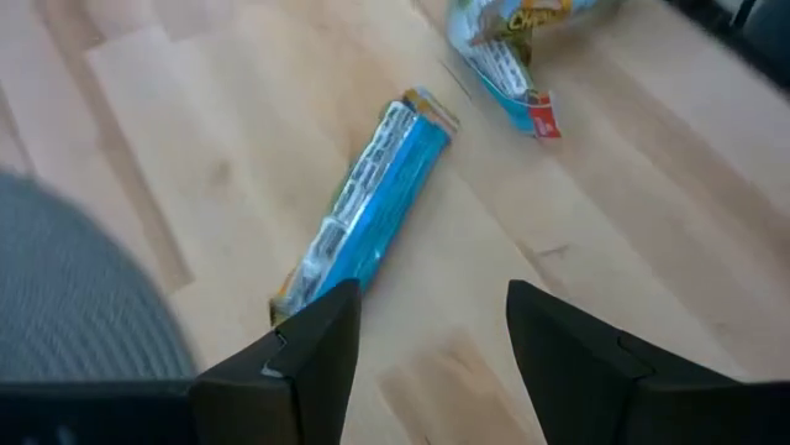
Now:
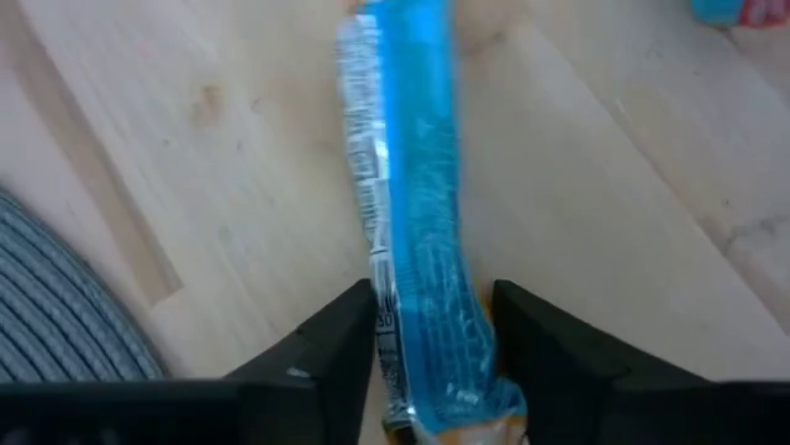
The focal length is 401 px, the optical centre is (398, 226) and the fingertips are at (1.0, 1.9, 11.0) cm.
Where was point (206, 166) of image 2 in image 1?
[217, 209]
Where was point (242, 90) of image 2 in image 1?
[244, 165]
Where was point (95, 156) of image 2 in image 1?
[148, 202]
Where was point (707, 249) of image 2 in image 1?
[523, 262]
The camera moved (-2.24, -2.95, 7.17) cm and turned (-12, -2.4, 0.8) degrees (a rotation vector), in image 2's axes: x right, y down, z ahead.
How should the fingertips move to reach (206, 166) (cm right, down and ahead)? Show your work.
Same point in image 1: (217, 209)
Lens distortion: small
Corrected for the turn = (217, 209) rotated by (12, 2.4, -0.8) degrees = (231, 126)
Disparity in y = 126 − 166 = -40 px
Pixels from centre = 126 − 226 = -100 px
Depth = (focal length × move down − pixels from centre × move ahead) / disparity = (401 × (-2.95) − (-100) × 7.17) / (-40) = (-1182.95 − (-717)) / (-40) = -465.95 / (-40) = 11.6 cm
Right of the camera = (x − centre x) × depth / focal length = (206 − 398) × 11.6 / 401 = -5.6 cm
Down from the camera = (y − centre y) × depth / focal length = (166 − 226) × 11.6 / 401 = -1.7 cm
Offset = (right, down, depth) − fingertips = (-5.6, -1.7, 11.6) − (1.0, 1.9, 11.0) = (-6.6, -3.6, 0.6) cm
If I closed now, would that point be between the fingertips? no
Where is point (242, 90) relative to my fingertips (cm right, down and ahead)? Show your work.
Same point in image 1: (244, 165)
Lens distortion: small, but the point shifts too little to triangulate reliably
Depth ≈ 12.5 cm
Right of the camera = (x − centre x) × depth / focal length = (242 − 398) × 12.5 / 401 = -4.9 cm
Down from the camera = (y − centre y) × depth / focal length = (90 − 226) × 12.5 / 401 = -4.2 cm
Offset = (right, down, depth) − fingertips = (-4.9, -4.2, 12.5) − (1.0, 1.9, 11.0) = (-5.9, -6.1, 1.5) cm
If I closed now, would that point be between the fingertips? no
